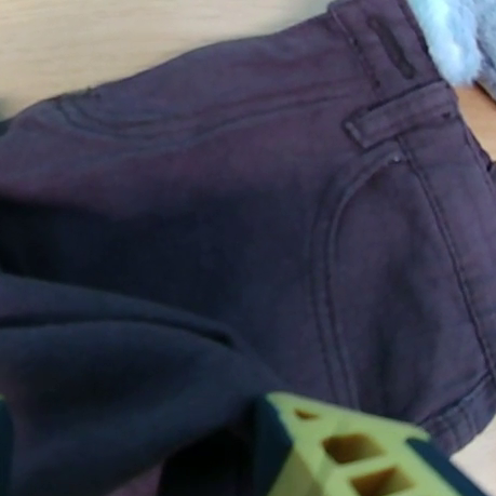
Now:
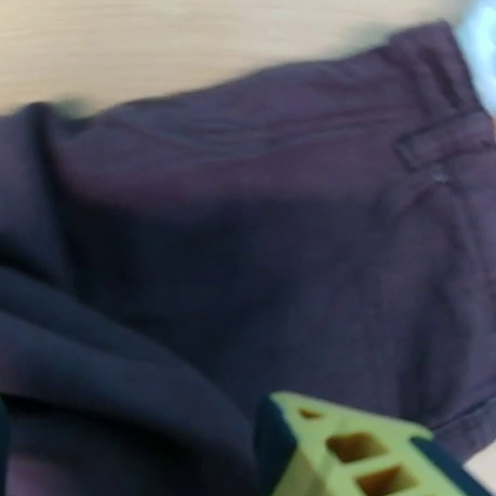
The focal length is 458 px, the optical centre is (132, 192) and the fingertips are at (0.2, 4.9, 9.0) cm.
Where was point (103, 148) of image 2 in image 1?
[21, 152]
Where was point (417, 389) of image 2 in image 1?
[380, 391]
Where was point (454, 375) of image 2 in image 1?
[423, 373]
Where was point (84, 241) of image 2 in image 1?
[8, 253]
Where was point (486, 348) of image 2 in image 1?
[459, 341]
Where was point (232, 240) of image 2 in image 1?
[163, 241]
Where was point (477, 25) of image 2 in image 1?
out of view
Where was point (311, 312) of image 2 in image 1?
[255, 314]
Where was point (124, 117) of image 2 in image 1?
[42, 116]
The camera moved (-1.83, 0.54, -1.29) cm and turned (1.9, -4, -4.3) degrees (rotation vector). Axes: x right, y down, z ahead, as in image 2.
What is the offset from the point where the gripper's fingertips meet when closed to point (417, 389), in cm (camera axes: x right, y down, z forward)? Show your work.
In image 1: (380, 391)
Lens distortion: too large to triangulate
Depth ≈ 13.6 cm
Right of the camera ≈ 11.1 cm
Down from the camera ≈ 7.6 cm
Offset = (right, down, depth) - fingertips = (11.1, 7.6, 13.6) - (0.2, 4.9, 9.0) = (10.9, 2.7, 4.6) cm
Between the fingers? no
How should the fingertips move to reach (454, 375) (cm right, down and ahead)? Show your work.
In image 1: (423, 373)
Lens distortion: too large to triangulate
Depth ≈ 13.0 cm
Right of the camera ≈ 12.6 cm
Down from the camera ≈ 7.1 cm
Offset = (right, down, depth) - fingertips = (12.6, 7.1, 13.0) - (0.2, 4.9, 9.0) = (12.4, 2.2, 4.0) cm
Between the fingers? no
